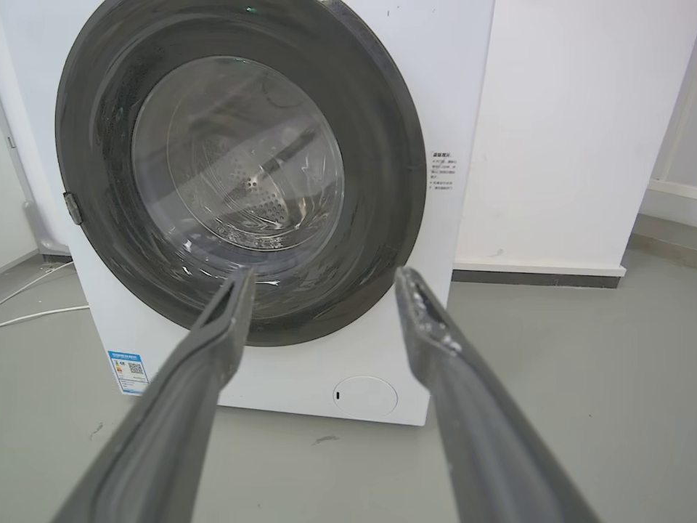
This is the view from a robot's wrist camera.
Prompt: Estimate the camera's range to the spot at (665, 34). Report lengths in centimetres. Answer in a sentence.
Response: The camera is separated from the spot at (665, 34) by 86.3 centimeters.

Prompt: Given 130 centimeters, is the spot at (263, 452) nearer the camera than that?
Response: Yes.

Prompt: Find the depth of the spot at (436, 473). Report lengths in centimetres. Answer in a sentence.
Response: Measured from the camera, the spot at (436, 473) is 61.4 centimeters away.

